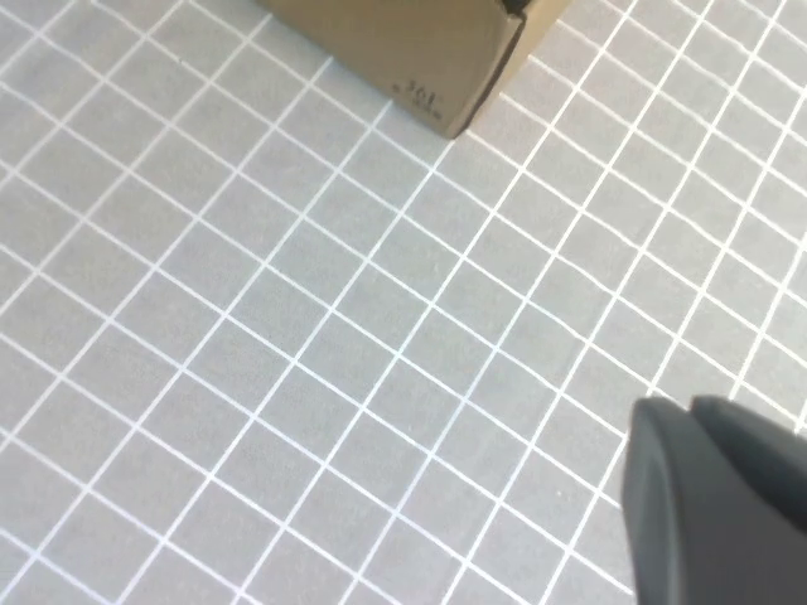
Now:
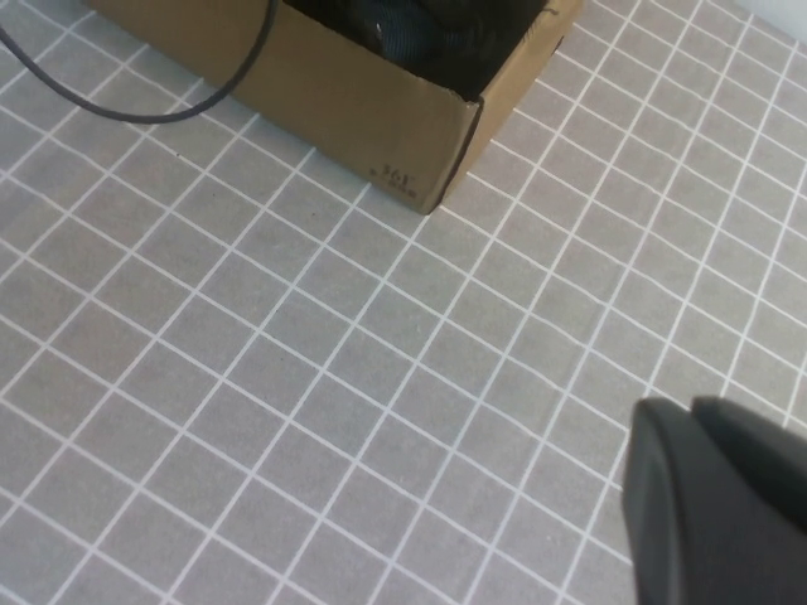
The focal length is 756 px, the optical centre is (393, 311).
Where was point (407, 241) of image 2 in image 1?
[429, 170]
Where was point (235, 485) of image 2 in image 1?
[236, 428]
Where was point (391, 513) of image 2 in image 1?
[397, 462]
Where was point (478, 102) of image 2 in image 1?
[521, 18]
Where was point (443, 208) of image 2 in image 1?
[469, 133]
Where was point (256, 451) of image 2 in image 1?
[259, 393]
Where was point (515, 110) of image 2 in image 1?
[558, 21]
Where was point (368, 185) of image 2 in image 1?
[389, 104]
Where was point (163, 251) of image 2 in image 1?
[163, 171]
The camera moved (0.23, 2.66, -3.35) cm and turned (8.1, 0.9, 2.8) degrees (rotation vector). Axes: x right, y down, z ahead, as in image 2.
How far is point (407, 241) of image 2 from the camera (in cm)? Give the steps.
In image 1: (429, 170)
Lens distortion: small
Without the rotation = (429, 170) rotated by (-8.1, -0.9, -2.8) degrees = (412, 277)
Shift in y = 277 - 241 = 36 px
Pixels from centre = 277 - 311 = -34 px
Depth = (focal length * move down - pixels from centre * move ahead) / shift = (756 * 2.66 - (-34) * (-3.35)) / 36 = (2010.96 - 113.9) / 36 = 1897.06 / 36 = 52.7 cm
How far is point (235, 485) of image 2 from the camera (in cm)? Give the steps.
In image 1: (236, 428)
Lens distortion: small
Without the rotation = (236, 428) rotated by (-8.1, -0.9, -2.8) degrees = (227, 549)
Shift in y = 549 - 485 = 64 px
Pixels from centre = 549 - 311 = 238 px
Depth = (focal length * move down - pixels from centre * move ahead) / shift = (756 * 2.66 - 238 * (-3.35)) / 64 = (2010.96 - (-797.3)) / 64 = 2808.26 / 64 = 43.9 cm
